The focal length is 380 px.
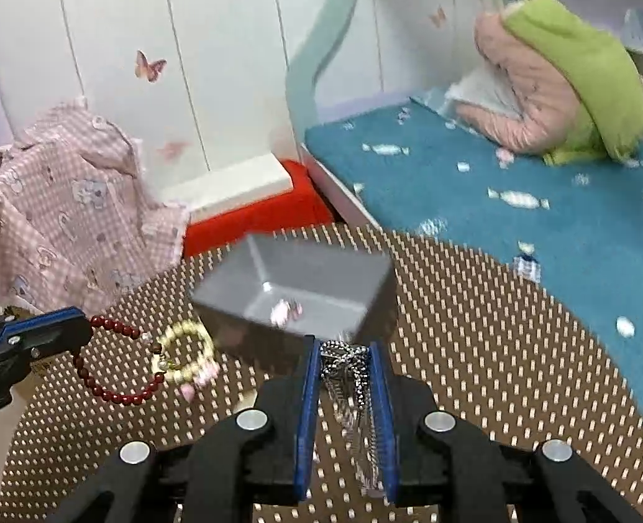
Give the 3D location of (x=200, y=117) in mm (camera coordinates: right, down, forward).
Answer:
(-475, -552, 1365)

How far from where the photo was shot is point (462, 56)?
1523 mm

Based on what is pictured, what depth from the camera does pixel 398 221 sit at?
3.072ft

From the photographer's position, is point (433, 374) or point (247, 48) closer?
point (433, 374)

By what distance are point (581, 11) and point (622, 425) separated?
1644 mm

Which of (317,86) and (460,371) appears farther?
(317,86)

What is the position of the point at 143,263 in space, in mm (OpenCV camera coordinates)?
(-565, 10, 1129)

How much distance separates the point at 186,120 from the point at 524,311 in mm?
1393

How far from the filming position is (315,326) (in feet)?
1.109

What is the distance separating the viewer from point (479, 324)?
12.05 inches

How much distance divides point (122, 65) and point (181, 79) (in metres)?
0.242

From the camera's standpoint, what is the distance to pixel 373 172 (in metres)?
1.147

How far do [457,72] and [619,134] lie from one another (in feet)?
2.940

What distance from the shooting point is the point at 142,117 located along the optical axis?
1283 millimetres

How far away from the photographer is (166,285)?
42.9cm

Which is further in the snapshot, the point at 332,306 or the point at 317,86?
the point at 317,86

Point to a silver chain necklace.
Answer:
(350, 383)

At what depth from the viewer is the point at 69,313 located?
0.185m
